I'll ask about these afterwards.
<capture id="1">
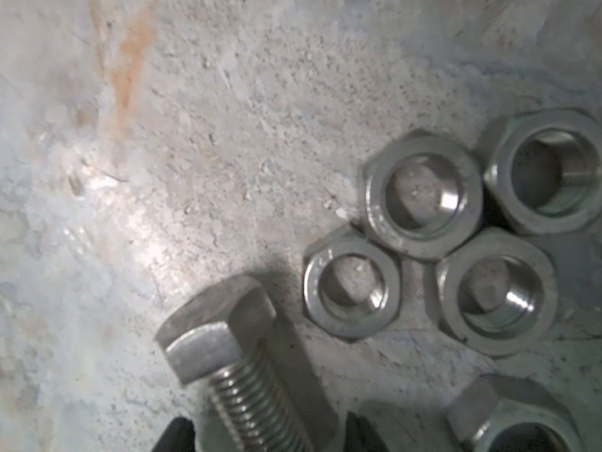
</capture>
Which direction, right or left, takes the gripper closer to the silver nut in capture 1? right
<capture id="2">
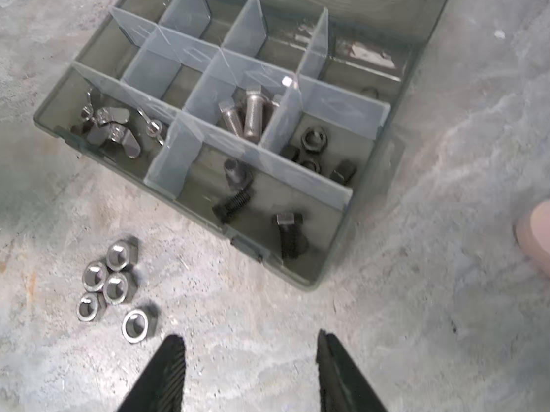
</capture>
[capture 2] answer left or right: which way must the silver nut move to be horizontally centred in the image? right
